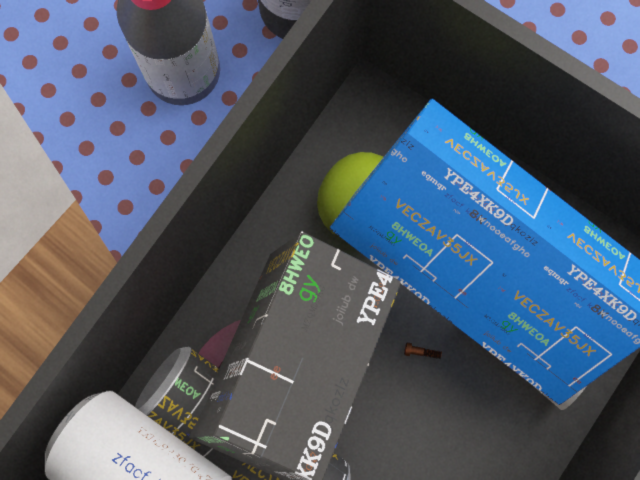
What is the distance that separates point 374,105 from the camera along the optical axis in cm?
75.6

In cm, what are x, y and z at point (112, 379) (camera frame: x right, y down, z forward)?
(-13.5, 9.1, 67.4)

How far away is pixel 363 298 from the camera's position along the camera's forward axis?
58.3 centimetres

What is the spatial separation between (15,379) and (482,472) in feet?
1.075

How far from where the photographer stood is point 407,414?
0.711m

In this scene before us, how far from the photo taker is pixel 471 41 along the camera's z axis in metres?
0.625

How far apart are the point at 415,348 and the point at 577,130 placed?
0.604 feet

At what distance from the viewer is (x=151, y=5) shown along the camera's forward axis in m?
0.621

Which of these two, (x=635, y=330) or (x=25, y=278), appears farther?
(x=25, y=278)

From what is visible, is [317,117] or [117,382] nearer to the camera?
[117,382]

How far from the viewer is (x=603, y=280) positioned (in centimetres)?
56.3

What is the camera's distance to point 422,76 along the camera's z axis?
2.373ft

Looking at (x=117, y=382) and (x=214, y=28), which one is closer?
(x=117, y=382)

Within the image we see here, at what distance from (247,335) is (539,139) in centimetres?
24.7

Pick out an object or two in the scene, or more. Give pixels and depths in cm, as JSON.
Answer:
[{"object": "box", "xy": [497, 255], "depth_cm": 57.9}]

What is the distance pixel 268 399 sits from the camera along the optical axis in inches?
21.87

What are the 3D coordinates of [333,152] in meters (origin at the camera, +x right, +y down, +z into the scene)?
(0.010, -0.063, 0.749)

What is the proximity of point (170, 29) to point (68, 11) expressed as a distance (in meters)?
0.166
